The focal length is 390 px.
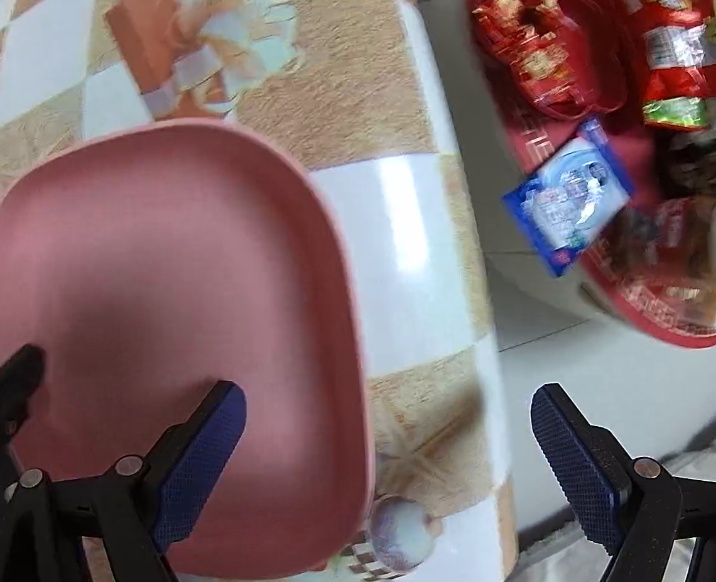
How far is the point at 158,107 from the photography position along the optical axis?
3.86 inches

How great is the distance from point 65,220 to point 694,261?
0.367 meters

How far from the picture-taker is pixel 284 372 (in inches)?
4.29

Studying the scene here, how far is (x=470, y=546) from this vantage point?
123 mm

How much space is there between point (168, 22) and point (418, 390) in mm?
146

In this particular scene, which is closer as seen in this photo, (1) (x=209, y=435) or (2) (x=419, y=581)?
(1) (x=209, y=435)

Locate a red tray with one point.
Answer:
(644,164)

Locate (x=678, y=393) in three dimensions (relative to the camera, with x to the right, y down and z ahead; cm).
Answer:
(78.4, 26.6, 69.3)

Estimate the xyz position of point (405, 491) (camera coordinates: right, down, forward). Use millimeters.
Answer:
(15, 68, 117)

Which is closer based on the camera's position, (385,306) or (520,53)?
(385,306)

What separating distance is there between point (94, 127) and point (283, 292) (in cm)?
8.5

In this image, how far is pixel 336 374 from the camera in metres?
0.106

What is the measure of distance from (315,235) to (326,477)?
0.239 ft

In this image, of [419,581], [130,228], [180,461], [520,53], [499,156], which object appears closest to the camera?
[180,461]

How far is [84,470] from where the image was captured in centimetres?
10.7

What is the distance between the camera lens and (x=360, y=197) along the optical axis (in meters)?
0.108

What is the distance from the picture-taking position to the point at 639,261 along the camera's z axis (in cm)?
27.7

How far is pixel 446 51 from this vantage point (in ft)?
1.074
